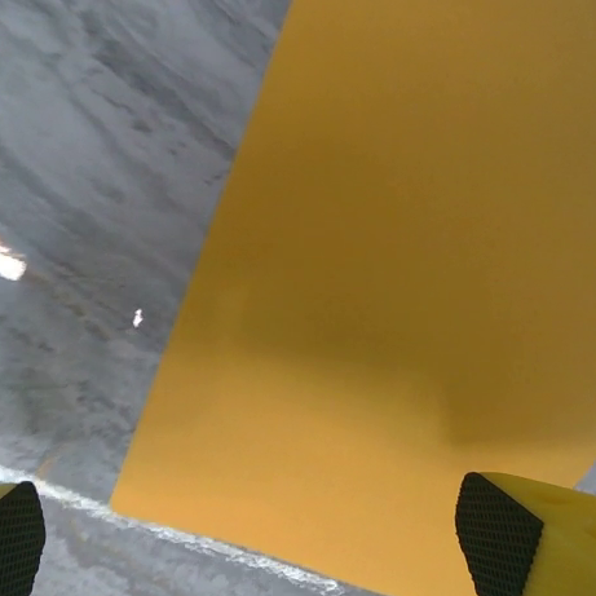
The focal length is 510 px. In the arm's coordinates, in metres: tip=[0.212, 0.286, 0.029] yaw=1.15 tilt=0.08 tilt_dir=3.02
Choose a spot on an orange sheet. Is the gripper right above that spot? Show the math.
Orange sheet: at (418, 309)
Spot straight below the gripper: (249, 447)
Offset right in the image: about 0.032 m
Offset up in the image: about 0.032 m
Image right, in the arm's axes = (cos(yaw), sin(yaw)) = (cos(1.15), sin(1.15)) = (0.408, 0.913)
Image up, in the arm's axes = (-sin(yaw), cos(yaw)) = (-0.913, 0.408)
Move = offset right * image right + offset up * image up = 0.032 * (0.408, 0.913) + 0.032 * (-0.913, 0.408) = (-0.016, 0.042) m
Target = tip + move = (0.212, 0.286) + (-0.016, 0.042) = (0.196, 0.328) m
Distance to move = sqrt((-0.016)^2 + 0.042^2) = 0.045 m
Lined up (within 0.02 m)? 0.045 >= 0.02, so no
